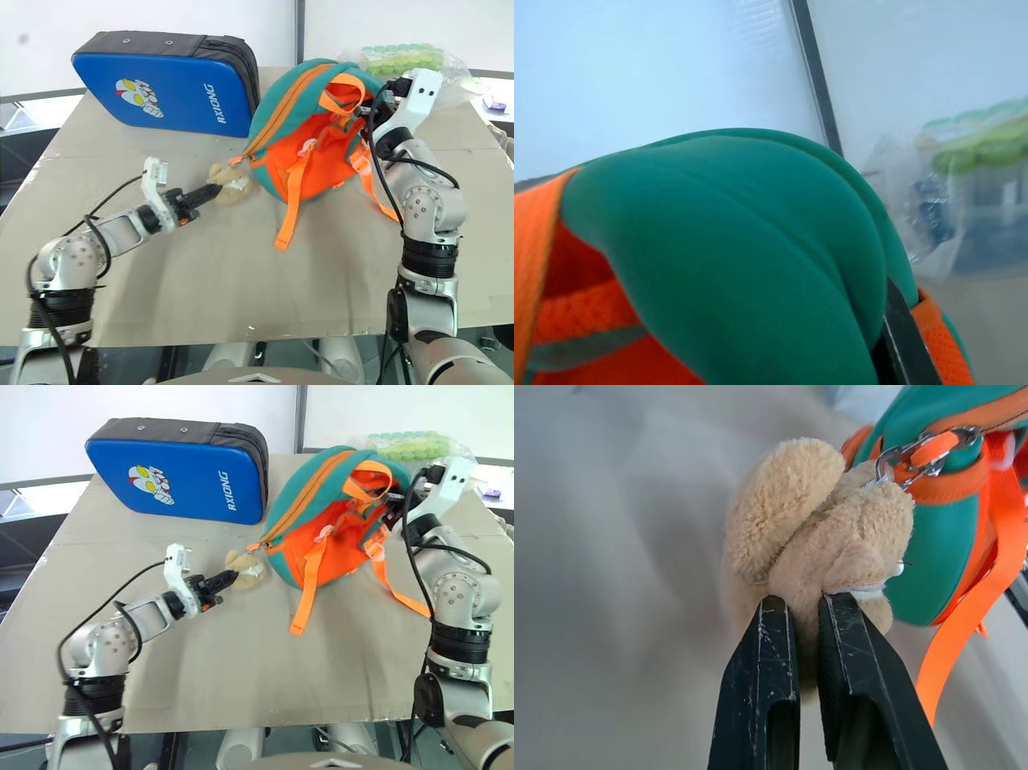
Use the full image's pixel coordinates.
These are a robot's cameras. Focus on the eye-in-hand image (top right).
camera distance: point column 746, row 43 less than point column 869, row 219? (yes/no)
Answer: No
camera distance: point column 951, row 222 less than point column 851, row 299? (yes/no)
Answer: No
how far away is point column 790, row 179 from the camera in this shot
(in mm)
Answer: About 73 millimeters
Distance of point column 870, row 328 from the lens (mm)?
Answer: About 64 millimeters
